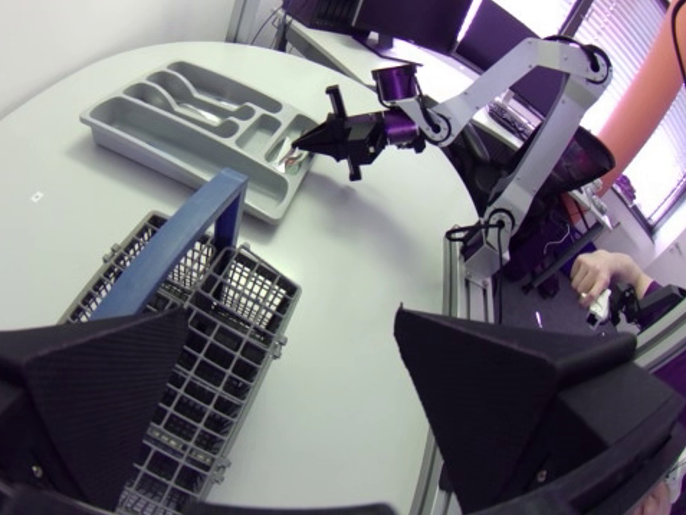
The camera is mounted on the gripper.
- Quick one: the surface at [35, 256] or the surface at [226, 130], which is farther out from the camera?
- the surface at [226, 130]
- I need the actual distance from the surface at [501, 373] to the surface at [35, 256], not the on-screen one. Round it.
- ~45 cm
- Could you estimate how far the surface at [226, 110] is from the camera? Round it.
- ~52 cm
- please estimate depth for the surface at [501, 373]
Round it.
- ~6 cm
- camera to the surface at [128, 64] distance pls
Round it.
- ~54 cm
